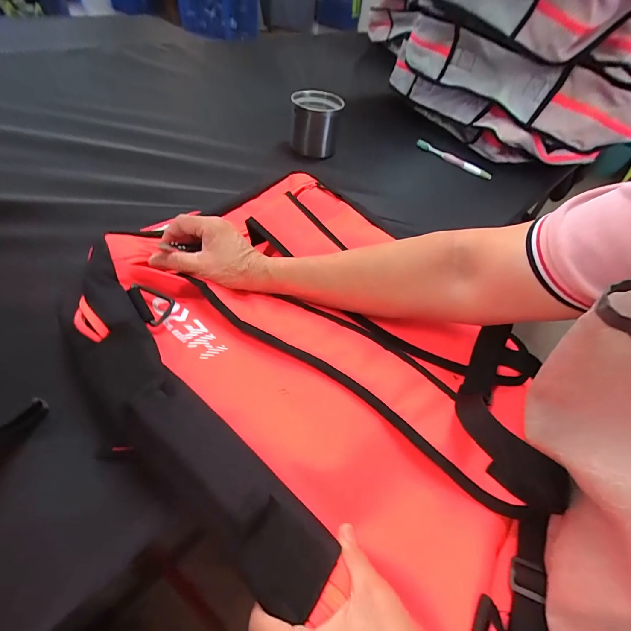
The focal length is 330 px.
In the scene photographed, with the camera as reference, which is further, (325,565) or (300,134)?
(300,134)

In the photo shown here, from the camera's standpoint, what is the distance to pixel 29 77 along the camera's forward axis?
2.565ft

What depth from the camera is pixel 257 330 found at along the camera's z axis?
35.9 centimetres

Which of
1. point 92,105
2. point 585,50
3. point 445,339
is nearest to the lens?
point 445,339

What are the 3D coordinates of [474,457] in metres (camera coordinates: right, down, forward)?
(0.138, 0.124, 0.291)

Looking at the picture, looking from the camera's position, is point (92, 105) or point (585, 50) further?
point (92, 105)

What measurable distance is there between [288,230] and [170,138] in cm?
43.7

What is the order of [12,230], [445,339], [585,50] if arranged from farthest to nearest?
1. [585,50]
2. [12,230]
3. [445,339]

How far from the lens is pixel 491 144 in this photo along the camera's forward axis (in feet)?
2.551

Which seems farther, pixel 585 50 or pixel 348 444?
pixel 585 50

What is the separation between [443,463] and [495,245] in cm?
19.6

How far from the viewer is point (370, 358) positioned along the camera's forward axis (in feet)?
1.159

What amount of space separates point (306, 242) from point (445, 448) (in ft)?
0.950

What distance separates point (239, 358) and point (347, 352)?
112mm

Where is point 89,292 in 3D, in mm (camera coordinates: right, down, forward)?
(-206, -21, 304)

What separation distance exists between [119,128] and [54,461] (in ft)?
2.134

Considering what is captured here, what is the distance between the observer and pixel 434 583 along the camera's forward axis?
25.0cm

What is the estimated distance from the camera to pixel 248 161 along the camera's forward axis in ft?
2.072

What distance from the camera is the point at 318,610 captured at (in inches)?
8.44

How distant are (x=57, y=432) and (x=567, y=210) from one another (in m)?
0.469

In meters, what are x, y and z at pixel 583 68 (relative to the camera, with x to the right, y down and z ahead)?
(0.482, -0.443, 0.600)

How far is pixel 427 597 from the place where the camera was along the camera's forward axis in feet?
0.794

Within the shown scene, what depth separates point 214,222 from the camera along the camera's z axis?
0.374 metres
